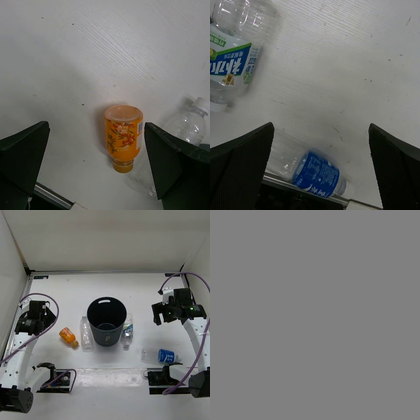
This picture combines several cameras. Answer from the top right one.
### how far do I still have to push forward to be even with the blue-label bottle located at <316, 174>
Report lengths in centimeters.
1.6 cm

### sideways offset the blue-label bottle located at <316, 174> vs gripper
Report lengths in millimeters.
Left 13 mm

